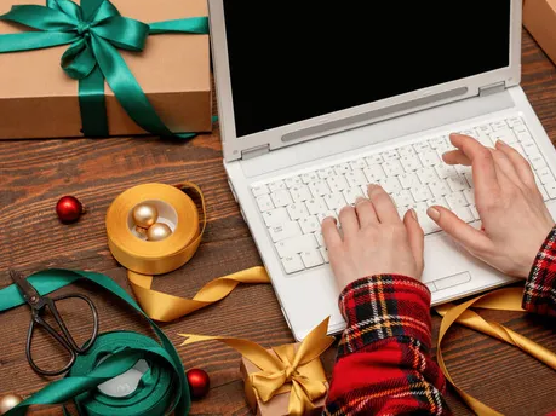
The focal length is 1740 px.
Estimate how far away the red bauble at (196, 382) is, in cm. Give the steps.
Edges: (197, 367), (197, 400)
Actual span ≈ 2.9 cm
Span in pixels = 400 − 367 = 33 px
Depth = focal length × actual span ÷ span in pixels = 1740 × 2.9 ÷ 33 = 152.9 cm
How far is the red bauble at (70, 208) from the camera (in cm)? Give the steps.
Edges: (55, 209), (84, 209)
Actual span ≈ 2.7 cm
Span in pixels = 84 − 55 = 29 px
Depth = focal length × actual span ÷ span in pixels = 1740 × 2.7 ÷ 29 = 162.0 cm
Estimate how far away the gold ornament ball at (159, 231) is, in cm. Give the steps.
Edges: (147, 231), (172, 231)
Actual span ≈ 2.3 cm
Span in pixels = 172 − 147 = 25 px
Depth = focal length × actual span ÷ span in pixels = 1740 × 2.3 ÷ 25 = 160.1 cm
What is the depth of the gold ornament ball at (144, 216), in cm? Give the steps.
Edges: (131, 215), (157, 215)
Actual span ≈ 2.4 cm
Span in pixels = 157 − 131 = 26 px
Depth = focal length × actual span ÷ span in pixels = 1740 × 2.4 ÷ 26 = 160.6 cm
